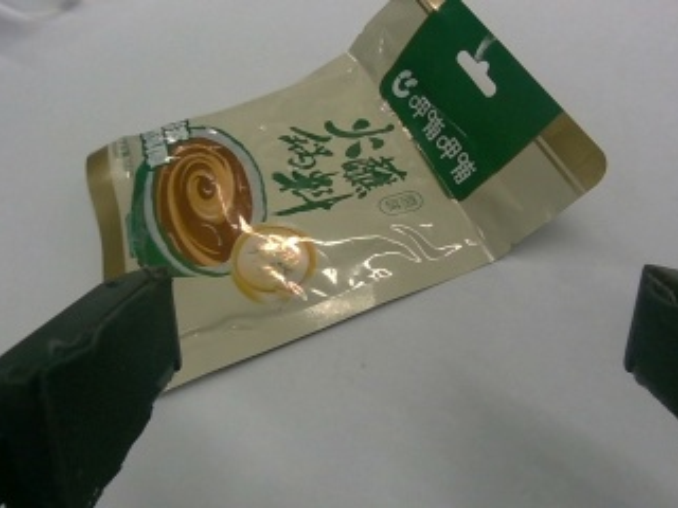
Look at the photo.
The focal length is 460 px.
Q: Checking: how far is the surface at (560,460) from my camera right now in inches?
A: 4.9 inches
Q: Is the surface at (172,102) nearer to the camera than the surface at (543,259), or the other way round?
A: the surface at (543,259)
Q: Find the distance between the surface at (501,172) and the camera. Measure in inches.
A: 6.3 inches
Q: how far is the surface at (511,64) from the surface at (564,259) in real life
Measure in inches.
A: 2.8 inches
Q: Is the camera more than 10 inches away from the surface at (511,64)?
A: no
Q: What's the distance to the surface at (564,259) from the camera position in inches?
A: 6.2 inches
